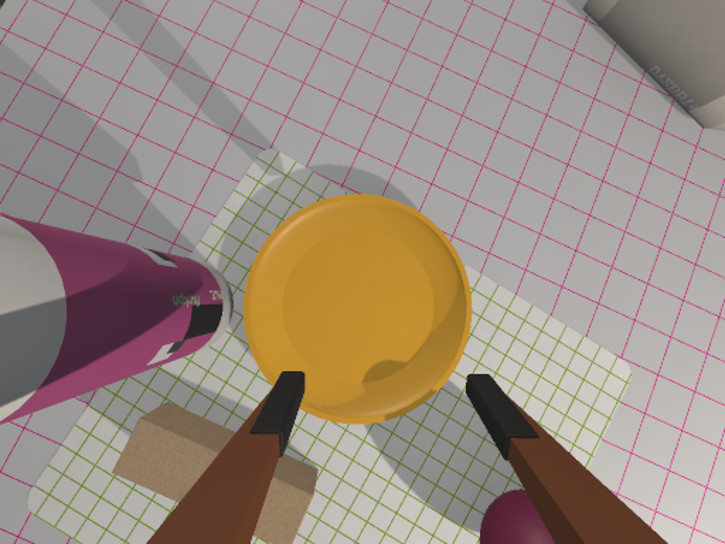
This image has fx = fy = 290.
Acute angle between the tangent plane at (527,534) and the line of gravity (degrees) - 26 deg
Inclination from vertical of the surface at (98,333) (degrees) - 0 deg
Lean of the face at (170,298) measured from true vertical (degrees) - 0 deg
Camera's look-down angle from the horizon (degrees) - 85 deg
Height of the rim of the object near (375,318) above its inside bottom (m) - 0.009 metres
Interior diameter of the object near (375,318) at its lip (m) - 0.126 metres
